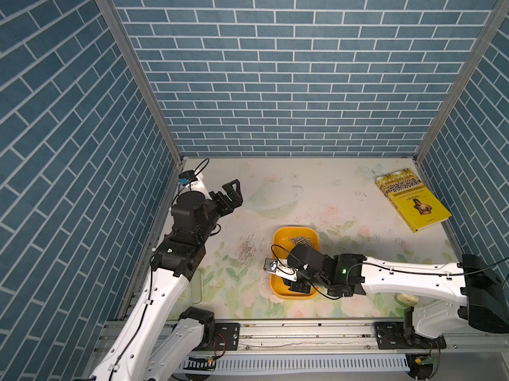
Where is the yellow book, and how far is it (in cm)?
(420, 210), 100.6 cm
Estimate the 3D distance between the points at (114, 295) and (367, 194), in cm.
99.6
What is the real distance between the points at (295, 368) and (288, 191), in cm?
62.1
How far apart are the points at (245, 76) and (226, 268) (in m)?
0.71
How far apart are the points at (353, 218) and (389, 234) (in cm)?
14.4
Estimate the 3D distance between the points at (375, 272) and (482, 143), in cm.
68.4
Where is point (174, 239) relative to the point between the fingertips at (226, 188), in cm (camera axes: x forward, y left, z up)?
-18.9, 6.5, -10.4
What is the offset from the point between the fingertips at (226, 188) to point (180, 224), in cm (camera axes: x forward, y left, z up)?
-21.6, 4.0, -6.7
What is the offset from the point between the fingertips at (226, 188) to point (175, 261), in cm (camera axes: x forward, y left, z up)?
-24.0, 4.0, -13.4
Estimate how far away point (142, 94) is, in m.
0.97
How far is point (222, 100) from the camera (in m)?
1.03
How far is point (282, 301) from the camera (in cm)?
81.6
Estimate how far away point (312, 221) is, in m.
1.01
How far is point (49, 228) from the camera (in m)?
0.59
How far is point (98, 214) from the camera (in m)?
0.74
